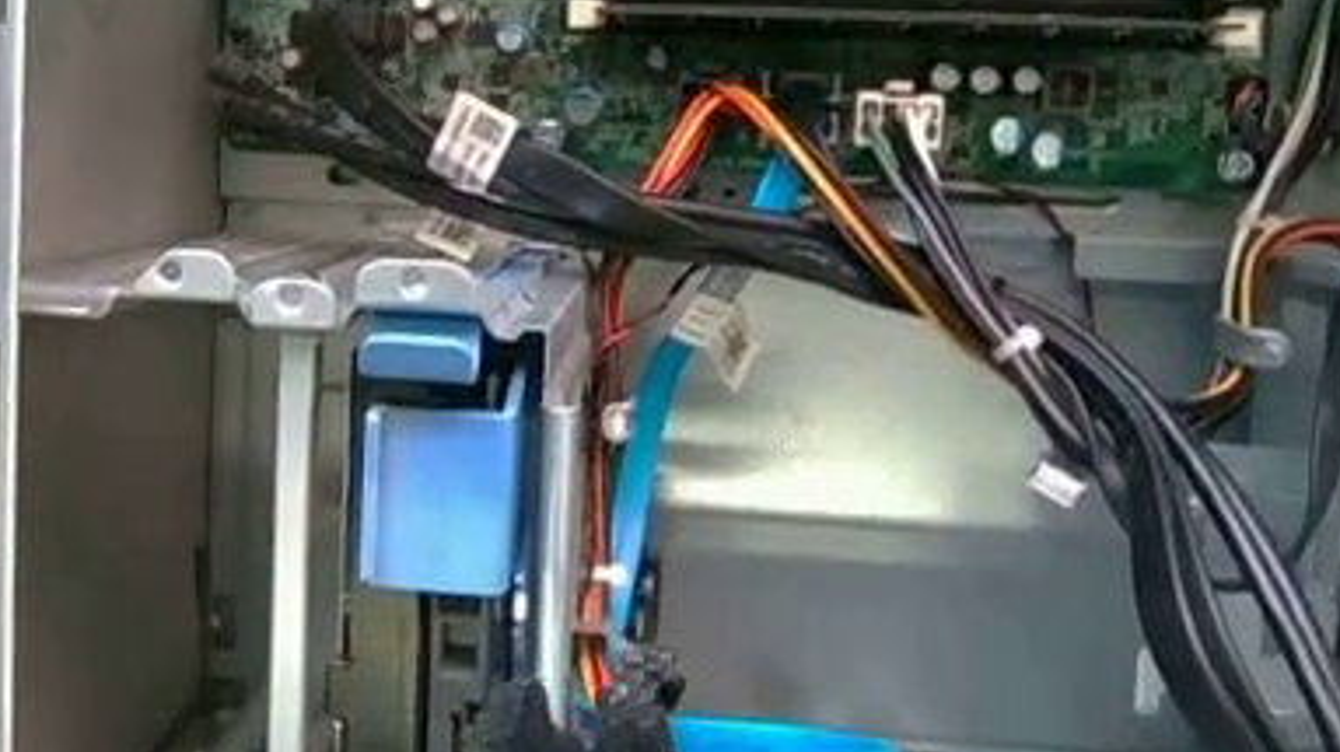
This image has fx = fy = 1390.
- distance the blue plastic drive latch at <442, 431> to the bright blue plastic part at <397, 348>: 15 millimeters
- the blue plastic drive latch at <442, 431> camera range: 198 millimeters
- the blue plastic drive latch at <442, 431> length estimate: 40 millimeters
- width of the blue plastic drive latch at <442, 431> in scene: 24 millimeters
